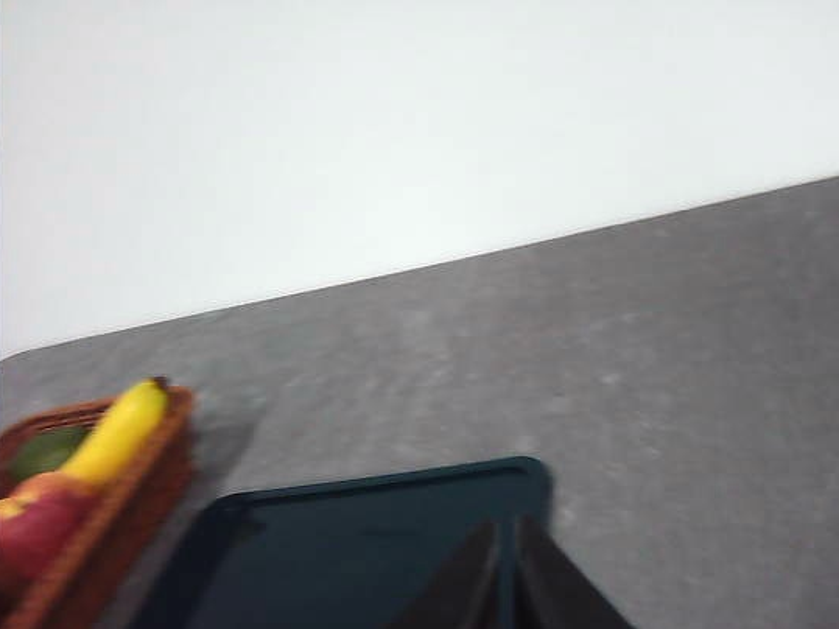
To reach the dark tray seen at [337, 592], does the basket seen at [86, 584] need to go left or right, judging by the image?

right

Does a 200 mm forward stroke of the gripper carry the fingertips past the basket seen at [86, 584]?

No

